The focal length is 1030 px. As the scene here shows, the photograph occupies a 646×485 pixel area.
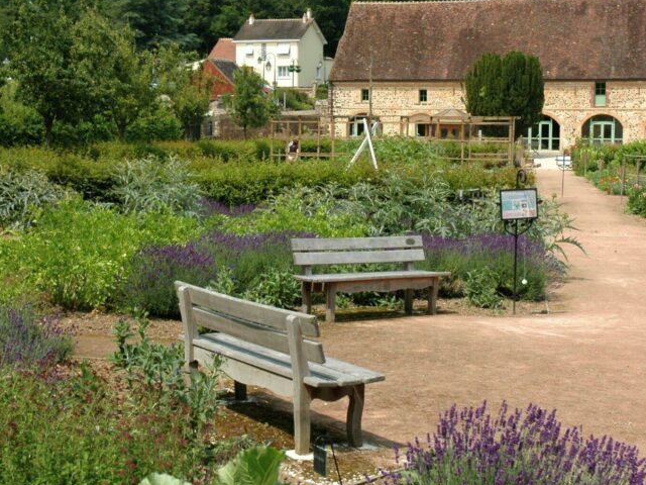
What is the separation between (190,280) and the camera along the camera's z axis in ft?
32.3

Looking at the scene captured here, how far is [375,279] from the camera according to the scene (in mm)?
10358

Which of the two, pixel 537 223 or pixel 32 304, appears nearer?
pixel 32 304

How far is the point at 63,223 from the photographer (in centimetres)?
1111

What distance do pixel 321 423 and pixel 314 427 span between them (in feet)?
0.37

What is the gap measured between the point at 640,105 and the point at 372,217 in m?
40.4

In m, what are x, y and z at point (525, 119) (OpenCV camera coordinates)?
(8.65, -5.24, 44.14)

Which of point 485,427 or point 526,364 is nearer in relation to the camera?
point 485,427

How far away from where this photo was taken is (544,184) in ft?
109

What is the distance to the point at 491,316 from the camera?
35.9 ft

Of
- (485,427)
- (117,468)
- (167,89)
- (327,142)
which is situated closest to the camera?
(117,468)

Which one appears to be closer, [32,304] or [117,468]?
[117,468]

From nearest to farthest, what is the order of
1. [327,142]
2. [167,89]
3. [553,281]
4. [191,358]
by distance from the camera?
[191,358] < [553,281] < [327,142] < [167,89]

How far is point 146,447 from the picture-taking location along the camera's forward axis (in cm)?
410

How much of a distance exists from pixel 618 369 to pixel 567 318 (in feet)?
8.21

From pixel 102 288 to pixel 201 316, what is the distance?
3.55 m

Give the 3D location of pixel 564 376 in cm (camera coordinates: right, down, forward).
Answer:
(189, 105, 811)

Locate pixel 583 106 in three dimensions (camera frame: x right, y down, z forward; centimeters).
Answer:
(1297, -675, 5139)

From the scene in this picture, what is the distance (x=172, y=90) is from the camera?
121 ft

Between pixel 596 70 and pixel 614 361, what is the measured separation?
44271mm

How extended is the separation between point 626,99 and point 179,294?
47203 millimetres

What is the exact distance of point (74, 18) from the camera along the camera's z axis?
27.2 m

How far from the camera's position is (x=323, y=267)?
37.2ft
